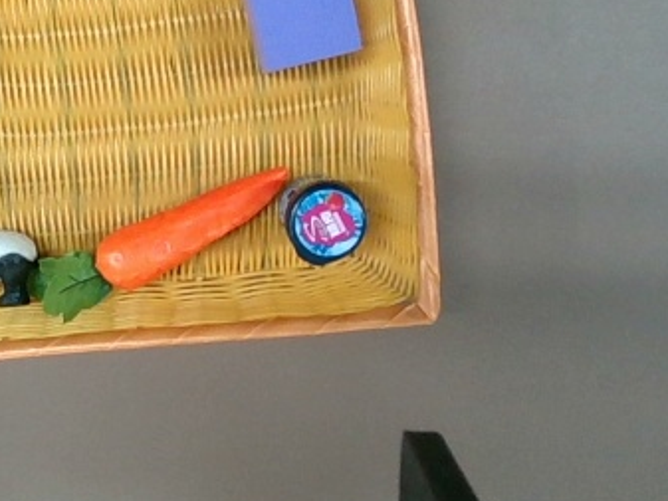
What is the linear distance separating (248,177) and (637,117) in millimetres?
276

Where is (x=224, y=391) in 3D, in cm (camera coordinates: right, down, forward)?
(-8.0, 10.1, 56.1)

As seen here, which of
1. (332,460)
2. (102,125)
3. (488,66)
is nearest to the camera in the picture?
(102,125)

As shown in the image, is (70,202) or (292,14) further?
(70,202)

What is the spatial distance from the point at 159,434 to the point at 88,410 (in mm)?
55

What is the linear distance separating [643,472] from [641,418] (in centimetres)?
4.1

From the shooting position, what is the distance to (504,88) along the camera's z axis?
1.804 ft

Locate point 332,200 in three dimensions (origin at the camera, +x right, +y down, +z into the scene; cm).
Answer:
(-0.2, -3.0, 45.9)

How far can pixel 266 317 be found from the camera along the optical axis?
0.51 m

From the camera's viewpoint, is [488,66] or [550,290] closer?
[488,66]

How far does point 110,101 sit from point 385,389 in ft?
0.94

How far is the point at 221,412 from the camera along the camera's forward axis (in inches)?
22.17

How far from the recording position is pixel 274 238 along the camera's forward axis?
21.28 inches

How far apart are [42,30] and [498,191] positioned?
0.34 metres

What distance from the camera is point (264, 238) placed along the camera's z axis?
21.25 inches

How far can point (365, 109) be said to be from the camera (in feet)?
1.71

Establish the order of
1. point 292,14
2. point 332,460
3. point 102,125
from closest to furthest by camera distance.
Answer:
point 292,14
point 102,125
point 332,460

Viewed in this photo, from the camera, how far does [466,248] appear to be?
567 mm

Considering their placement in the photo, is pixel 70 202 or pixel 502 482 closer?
pixel 70 202

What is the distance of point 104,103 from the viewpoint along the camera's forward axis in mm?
510

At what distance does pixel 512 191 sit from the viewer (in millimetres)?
564

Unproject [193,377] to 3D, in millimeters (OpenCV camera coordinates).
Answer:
(-103, 91, 556)

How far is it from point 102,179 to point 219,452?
0.22 metres
